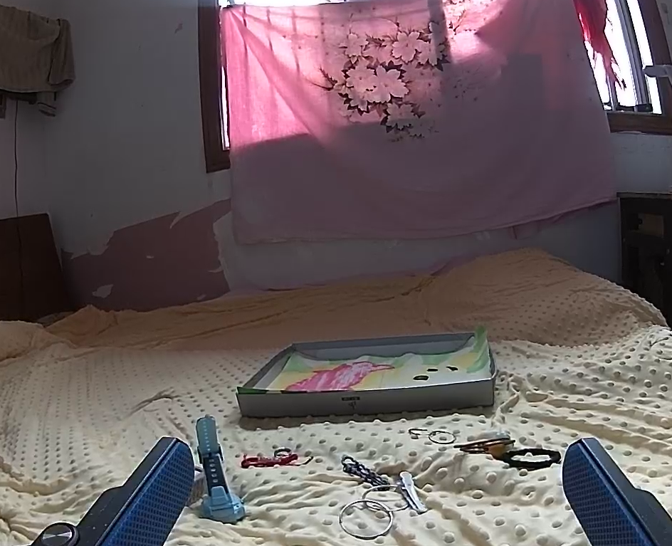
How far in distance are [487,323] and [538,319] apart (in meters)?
0.120

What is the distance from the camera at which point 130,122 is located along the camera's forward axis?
5.293 ft

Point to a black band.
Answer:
[532,458]

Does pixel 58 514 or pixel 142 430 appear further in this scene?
pixel 142 430

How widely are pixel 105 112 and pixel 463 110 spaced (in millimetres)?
1455

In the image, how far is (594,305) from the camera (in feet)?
2.492

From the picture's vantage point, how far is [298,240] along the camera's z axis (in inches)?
60.54

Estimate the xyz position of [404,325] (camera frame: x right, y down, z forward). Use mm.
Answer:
(175, 134, 1106)

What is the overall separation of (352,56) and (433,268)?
805mm

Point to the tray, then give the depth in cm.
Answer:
(371, 399), 52.4 cm

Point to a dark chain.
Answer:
(364, 472)

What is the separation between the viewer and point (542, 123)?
1.273 metres

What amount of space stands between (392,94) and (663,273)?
3.424ft

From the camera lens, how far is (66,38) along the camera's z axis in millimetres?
1588

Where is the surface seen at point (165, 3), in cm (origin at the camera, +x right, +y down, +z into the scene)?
(-74.3, -116.0, 150.6)

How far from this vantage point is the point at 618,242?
4.194 ft

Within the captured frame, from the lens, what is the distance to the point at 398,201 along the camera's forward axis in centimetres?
142.8

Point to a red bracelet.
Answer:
[275,460]

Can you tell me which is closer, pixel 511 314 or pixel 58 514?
pixel 58 514

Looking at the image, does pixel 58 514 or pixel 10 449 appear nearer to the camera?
pixel 58 514

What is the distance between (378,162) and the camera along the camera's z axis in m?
1.428
